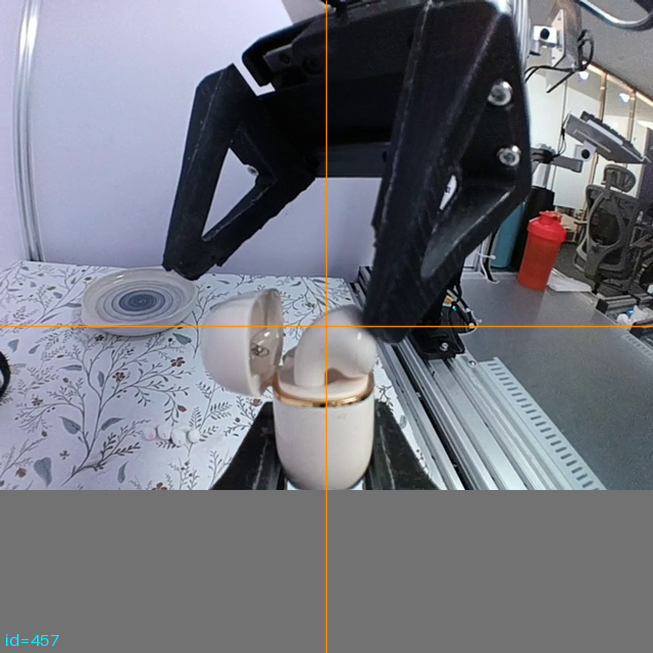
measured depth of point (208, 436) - 28 centimetres.
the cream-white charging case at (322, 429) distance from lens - 6 centimetres.
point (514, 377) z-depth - 39 centimetres.
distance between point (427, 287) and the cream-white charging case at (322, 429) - 4 centimetres.
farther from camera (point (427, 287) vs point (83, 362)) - Point (83, 362).
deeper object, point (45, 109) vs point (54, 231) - Point (54, 231).
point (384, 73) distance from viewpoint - 10 centimetres.
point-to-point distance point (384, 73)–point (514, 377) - 44 centimetres.
